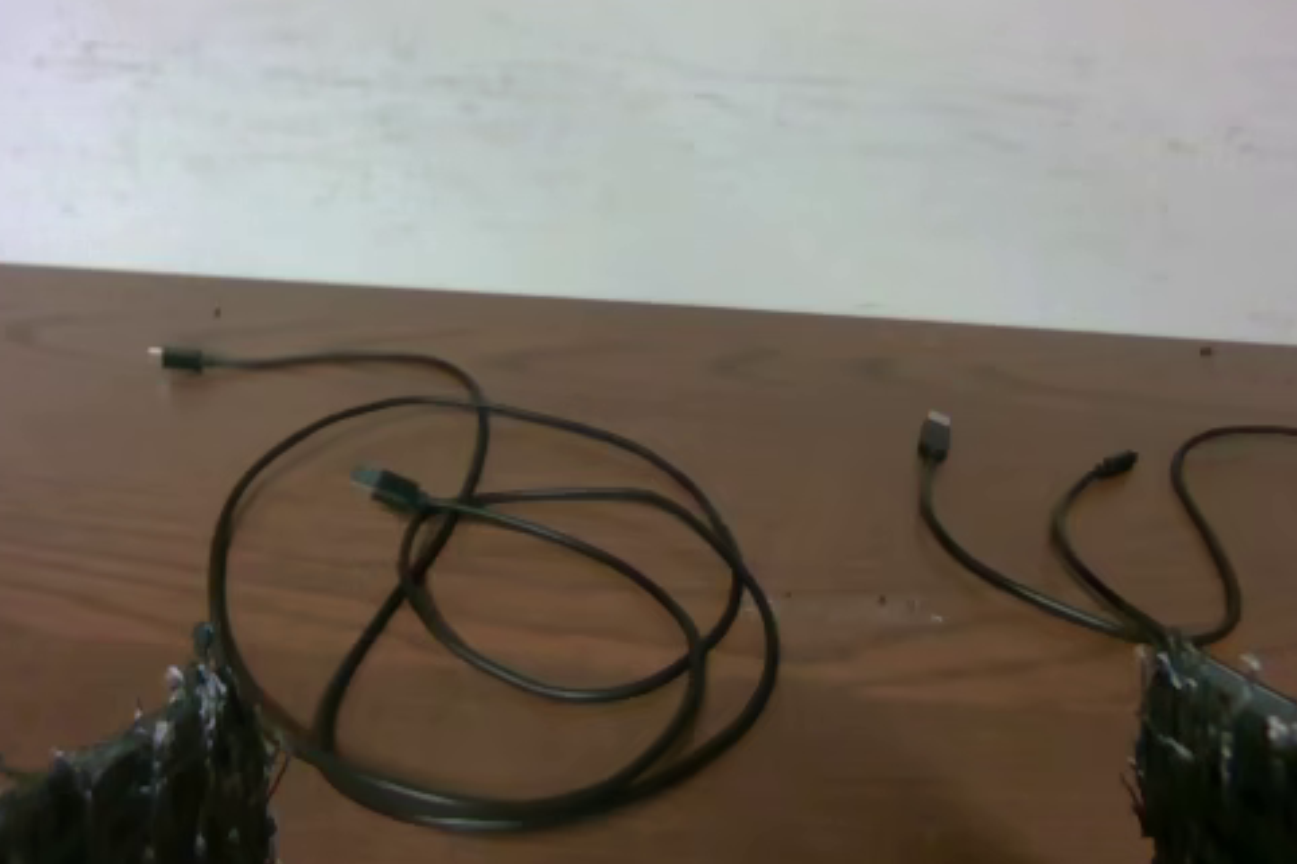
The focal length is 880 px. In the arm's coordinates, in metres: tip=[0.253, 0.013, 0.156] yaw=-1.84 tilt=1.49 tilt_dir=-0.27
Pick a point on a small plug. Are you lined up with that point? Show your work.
Small plug: at (937, 426)
Where the gripper would land if it went straight down: below the image
Error right in the image ≈ 0.139 m
Error up in the image ≈ 0.351 m
Image right, in the arm's axes = (cos(yaw), sin(yaw)) = (cos(-1.84), sin(-1.84)) = (-0.266, -0.964)
Image up, in the arm's axes = (-sin(yaw), cos(yaw)) = (0.964, -0.266)
Move = error right × image right + error up × image up = 0.139 × (-0.266, -0.964) + 0.351 × (0.964, -0.266) = (0.301, -0.227) m
Goal = tip + move = (0.253, 0.013) + (0.301, -0.227) = (0.554, -0.214) m
Length of the move = √(0.301² + (-0.227)²) = 0.377 m
Lined up (within 0.02 m)? 0.377 ≥ 0.02, so no
